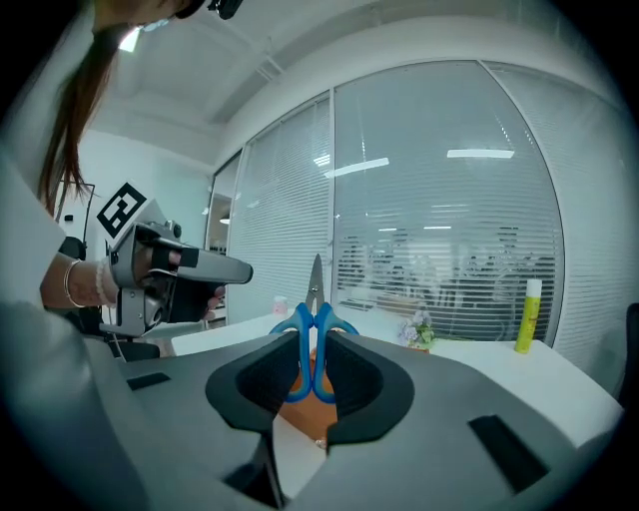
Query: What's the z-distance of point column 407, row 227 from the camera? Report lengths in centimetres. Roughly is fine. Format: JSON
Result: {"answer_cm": 55}
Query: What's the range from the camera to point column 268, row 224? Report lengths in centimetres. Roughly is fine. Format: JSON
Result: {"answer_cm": 100}
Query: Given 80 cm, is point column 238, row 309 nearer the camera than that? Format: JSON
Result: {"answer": false}
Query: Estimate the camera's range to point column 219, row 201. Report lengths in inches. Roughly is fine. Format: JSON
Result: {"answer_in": 72}
